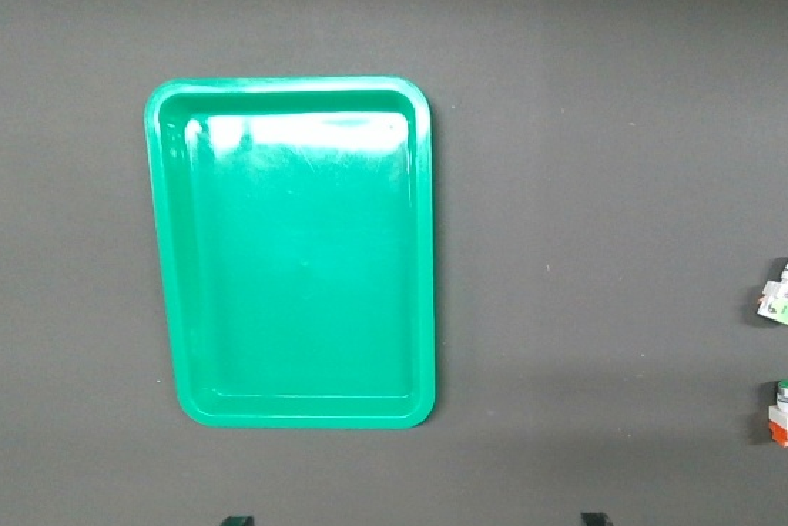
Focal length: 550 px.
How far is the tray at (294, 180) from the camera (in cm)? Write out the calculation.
Actual size ~ 33.2 cm
Edge pixels: (287, 79), (293, 427)
Size in pixels = sqrt((293 - 287)**2 + (427 - 79)**2) = 348 px
Depth = focal length * actual size / size in pixels = 550 * 33.2 / 348 = 52.5 cm
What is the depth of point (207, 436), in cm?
59.9
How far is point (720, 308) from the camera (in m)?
0.547
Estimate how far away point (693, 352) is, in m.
0.558
